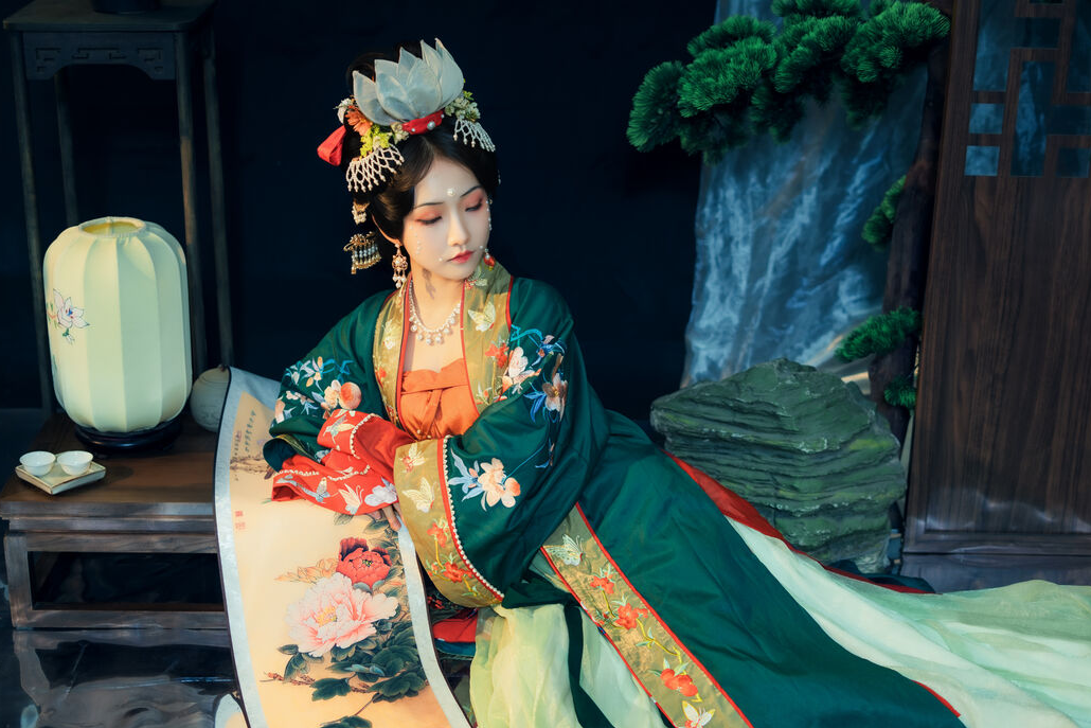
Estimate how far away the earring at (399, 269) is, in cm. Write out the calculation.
Edge pixels: (399, 245), (399, 288)
Physical size ~ 6.2 cm
Size in the image = 288 - 245 = 43 px
Focal length ~ 1760 px
Distance from the camera = focal length * physical size / size in the image = 1760 * 6.2 / 43 = 253.8 cm
